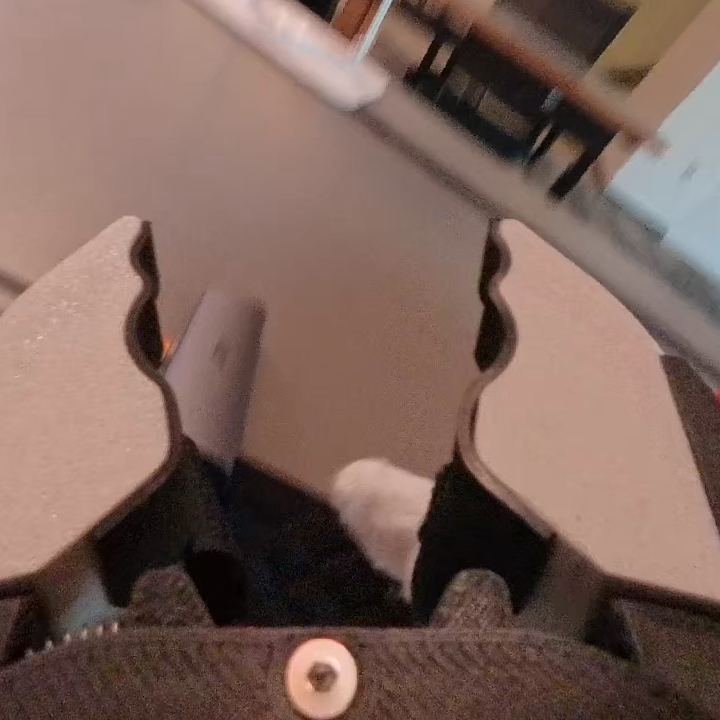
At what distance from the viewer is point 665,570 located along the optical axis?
69mm

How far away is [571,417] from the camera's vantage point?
3.28 inches

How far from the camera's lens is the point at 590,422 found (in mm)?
83

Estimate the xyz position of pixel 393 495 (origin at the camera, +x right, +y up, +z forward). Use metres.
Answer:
(0.010, -0.040, 0.207)

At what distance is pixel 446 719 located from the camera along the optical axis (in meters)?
0.054

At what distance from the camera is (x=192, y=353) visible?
0.718ft

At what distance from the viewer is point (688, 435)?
82 millimetres

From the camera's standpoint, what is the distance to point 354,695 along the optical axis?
0.055m

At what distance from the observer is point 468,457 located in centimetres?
7.7

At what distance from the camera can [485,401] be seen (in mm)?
84

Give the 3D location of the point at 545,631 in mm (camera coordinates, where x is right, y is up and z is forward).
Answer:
(20, -29, 76)
